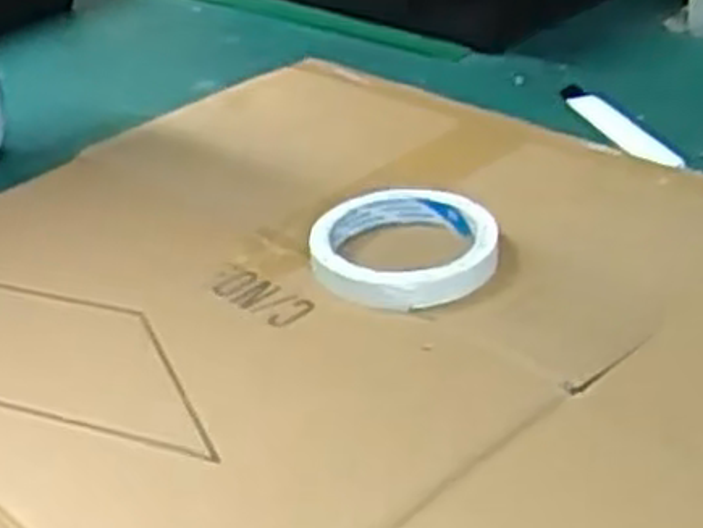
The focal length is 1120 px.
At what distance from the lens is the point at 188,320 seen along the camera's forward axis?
0.560 m

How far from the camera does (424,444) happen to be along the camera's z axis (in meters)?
0.466

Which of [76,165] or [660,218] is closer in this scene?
[660,218]

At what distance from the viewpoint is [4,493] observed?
0.461 meters

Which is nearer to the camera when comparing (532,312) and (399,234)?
(532,312)

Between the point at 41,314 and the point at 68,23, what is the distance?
1.707 feet

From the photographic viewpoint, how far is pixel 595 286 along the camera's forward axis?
544 millimetres

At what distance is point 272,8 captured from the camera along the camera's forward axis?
98.1 centimetres

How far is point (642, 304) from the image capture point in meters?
0.526

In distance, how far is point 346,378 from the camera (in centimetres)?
50.9

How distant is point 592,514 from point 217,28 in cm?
66.0

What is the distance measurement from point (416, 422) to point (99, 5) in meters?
0.706

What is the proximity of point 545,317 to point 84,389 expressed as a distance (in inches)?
8.61

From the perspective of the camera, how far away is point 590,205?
62.0 centimetres

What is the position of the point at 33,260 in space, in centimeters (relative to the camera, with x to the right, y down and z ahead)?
(-17.7, -0.2, 61.7)

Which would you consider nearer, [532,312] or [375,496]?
[375,496]

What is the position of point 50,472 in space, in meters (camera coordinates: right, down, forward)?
(-0.129, 0.089, 0.470)

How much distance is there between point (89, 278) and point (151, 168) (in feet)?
0.436

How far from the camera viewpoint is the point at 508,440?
0.463 m

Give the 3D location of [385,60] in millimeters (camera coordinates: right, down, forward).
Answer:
(25, -153, 865)

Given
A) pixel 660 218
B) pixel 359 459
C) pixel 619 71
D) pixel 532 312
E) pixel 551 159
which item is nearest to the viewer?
pixel 359 459

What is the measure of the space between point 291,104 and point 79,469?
0.381 meters

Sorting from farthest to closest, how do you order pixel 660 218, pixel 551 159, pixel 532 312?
pixel 551 159 → pixel 660 218 → pixel 532 312
